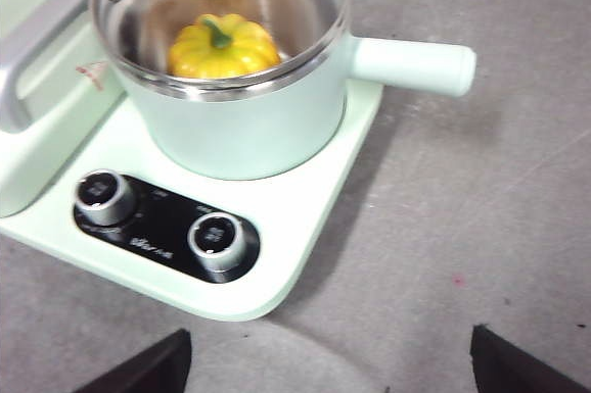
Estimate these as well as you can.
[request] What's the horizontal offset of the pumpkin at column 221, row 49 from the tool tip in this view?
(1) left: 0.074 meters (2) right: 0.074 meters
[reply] 1
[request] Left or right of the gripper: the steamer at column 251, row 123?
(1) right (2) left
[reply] 2
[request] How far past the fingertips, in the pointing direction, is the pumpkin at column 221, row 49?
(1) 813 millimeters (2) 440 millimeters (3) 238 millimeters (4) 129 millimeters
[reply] 3
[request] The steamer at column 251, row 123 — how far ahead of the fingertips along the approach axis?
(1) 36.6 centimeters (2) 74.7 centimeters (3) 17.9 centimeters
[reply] 3
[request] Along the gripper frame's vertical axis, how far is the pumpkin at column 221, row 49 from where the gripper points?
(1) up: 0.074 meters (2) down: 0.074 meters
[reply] 1
